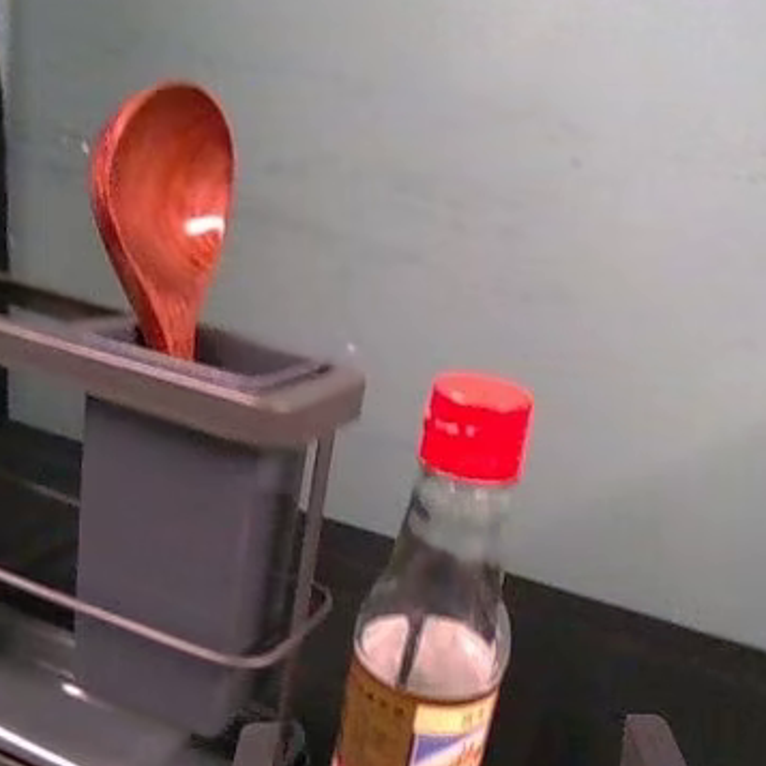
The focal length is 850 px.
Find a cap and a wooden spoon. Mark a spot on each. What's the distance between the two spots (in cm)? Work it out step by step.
Cap: pixel (475, 432), depth ≈ 22.2 cm
Wooden spoon: pixel (161, 174), depth ≈ 27.3 cm
Offset across the image ≈ 12.8 cm
Depth offset = 27.3 - 22.2 = 5.1 cm
Distance = sqrt(offset across the image^2 + depth offset^2) = sqrt(12.8^2 + 5.1^2) = 13.8 cm
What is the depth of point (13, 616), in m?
0.356
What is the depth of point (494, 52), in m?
0.726
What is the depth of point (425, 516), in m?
0.235
